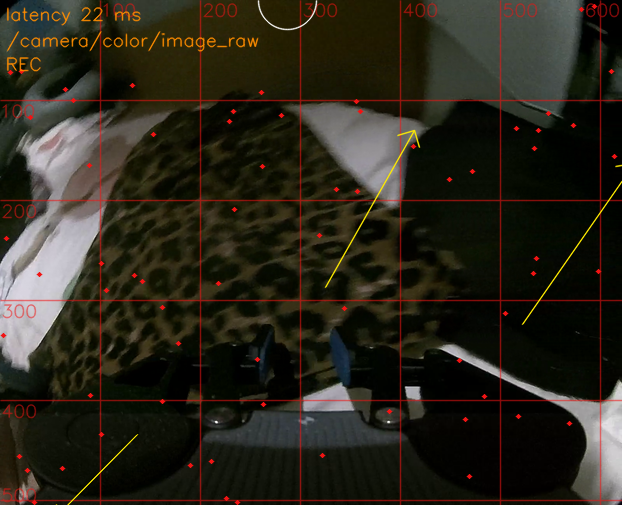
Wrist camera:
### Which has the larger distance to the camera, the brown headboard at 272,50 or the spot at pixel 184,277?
The brown headboard at 272,50.

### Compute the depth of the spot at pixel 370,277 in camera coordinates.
16.9 centimeters.

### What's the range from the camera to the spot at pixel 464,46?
22.9 centimeters.

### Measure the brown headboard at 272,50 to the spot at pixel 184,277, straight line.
37.2 centimeters.

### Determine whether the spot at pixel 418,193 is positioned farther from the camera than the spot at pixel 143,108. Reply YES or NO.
NO.

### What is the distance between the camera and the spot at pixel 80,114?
52.2 centimeters.

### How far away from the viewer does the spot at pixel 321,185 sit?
23.6 centimeters.

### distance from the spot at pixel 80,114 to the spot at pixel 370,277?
83.7 centimeters.

